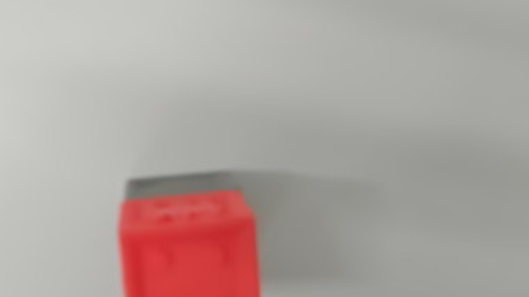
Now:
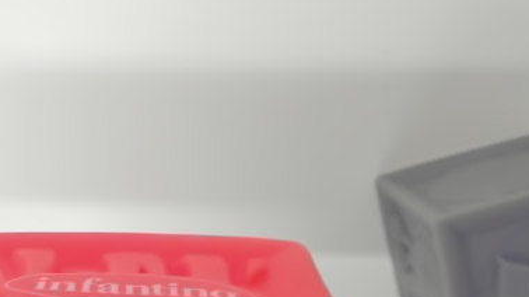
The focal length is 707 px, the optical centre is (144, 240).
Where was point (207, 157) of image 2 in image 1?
[24, 147]
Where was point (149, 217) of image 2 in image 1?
out of view
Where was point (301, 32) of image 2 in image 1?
[91, 80]
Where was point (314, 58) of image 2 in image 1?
[97, 97]
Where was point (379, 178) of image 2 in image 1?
[129, 180]
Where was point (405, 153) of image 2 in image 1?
[147, 167]
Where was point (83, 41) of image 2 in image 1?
out of view
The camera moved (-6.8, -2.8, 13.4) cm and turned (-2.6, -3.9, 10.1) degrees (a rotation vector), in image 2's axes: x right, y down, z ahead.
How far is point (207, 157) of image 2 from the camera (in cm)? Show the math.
Match in image 1: (24, 147)
Lens distortion: small
Without the rotation = (24, 147) rotated by (2.6, 3.9, -10.1) degrees = (55, 134)
Disparity in x = 55 - 207 = -152 px
Pixels from centre = 55 - 144 = -89 px
Depth = (focal length * move right - pixels from centre * move ahead) / disparity = (707 * (-6.8) - (-89) * 13.4) / (-152) = (-4807.6 - (-1192.6)) / (-152) = -3615 / (-152) = 23.8 cm
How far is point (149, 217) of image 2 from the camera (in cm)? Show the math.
Match in image 1: out of view, so can't triangulate
Estimated depth ≈ 24.2 cm
